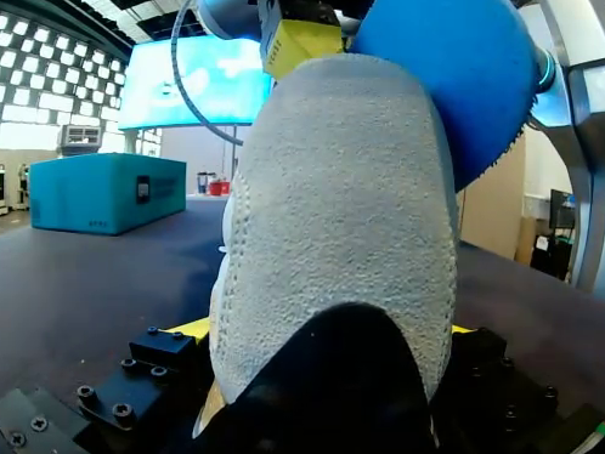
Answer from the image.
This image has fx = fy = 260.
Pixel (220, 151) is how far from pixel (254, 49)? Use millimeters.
I'd say 1209 millimeters.
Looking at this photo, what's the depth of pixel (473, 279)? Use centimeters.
Maybe 24.1 centimeters.
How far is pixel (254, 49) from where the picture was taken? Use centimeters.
Roughly 134.4 centimeters.
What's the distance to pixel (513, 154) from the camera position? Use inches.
I'd say 76.8 inches.
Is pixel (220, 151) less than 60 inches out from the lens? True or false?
False
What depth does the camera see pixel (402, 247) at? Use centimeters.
Roughly 5.3 centimeters from the viewpoint.
